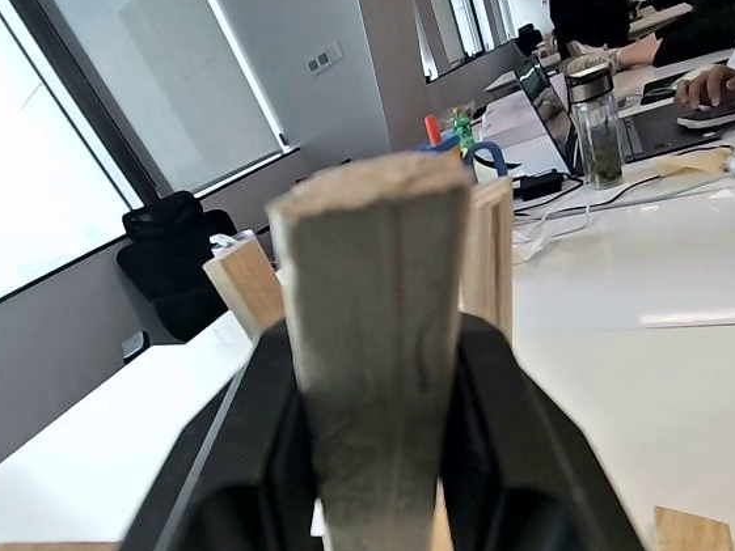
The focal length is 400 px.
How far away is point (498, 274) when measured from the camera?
0.569ft

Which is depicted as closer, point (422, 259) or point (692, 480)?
point (422, 259)

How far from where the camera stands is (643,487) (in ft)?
0.827

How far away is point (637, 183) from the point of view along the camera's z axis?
66.6 centimetres

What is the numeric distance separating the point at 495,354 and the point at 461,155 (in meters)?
0.539

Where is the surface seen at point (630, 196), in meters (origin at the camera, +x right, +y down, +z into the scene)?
(0.418, -0.124, 0.642)

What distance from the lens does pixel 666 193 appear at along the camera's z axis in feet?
1.996

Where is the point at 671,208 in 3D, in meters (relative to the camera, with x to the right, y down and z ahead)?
(0.422, -0.092, 0.559)

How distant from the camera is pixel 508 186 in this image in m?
0.173

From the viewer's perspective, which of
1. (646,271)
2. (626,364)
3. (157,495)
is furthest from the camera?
(646,271)

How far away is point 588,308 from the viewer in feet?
1.444

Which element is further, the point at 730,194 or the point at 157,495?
the point at 730,194

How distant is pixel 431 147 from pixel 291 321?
0.528 m

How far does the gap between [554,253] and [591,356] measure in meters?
0.244

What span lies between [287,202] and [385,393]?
0.033m

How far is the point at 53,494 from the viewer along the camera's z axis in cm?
53.0

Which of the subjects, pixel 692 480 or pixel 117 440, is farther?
pixel 117 440

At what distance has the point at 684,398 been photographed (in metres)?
0.298

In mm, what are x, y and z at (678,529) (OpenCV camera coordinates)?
(170, 139, 206)

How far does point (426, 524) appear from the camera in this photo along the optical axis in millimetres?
76

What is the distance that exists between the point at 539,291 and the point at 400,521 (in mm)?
487

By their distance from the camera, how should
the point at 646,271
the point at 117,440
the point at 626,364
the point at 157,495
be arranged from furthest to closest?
the point at 117,440
the point at 646,271
the point at 626,364
the point at 157,495

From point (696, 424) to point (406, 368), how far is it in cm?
32.7
